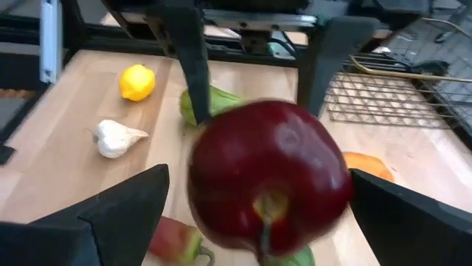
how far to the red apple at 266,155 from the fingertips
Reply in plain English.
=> Estimated at 0.031 m.
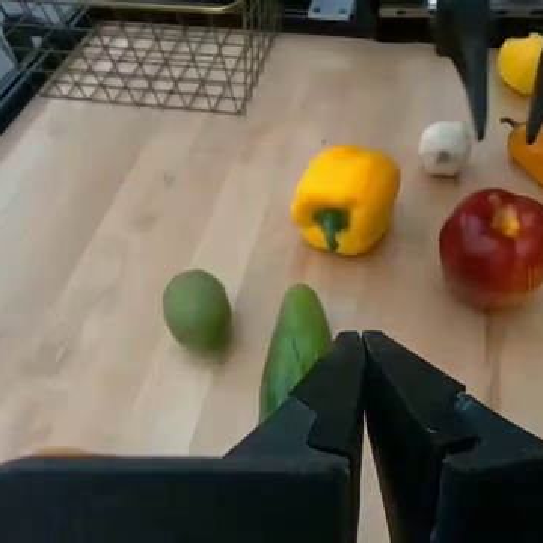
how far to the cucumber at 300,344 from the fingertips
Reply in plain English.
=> Estimated at 0.204 m.
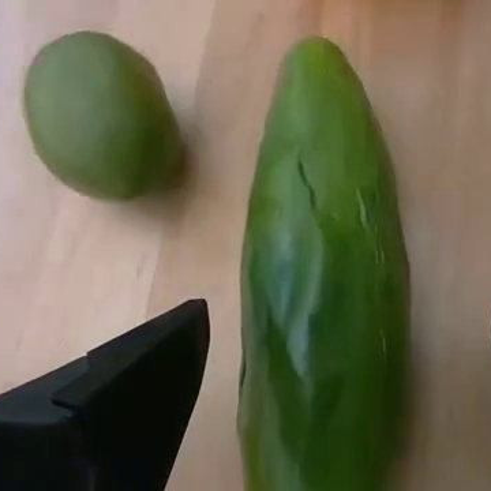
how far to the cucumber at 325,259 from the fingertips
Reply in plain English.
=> Estimated at 0.018 m.
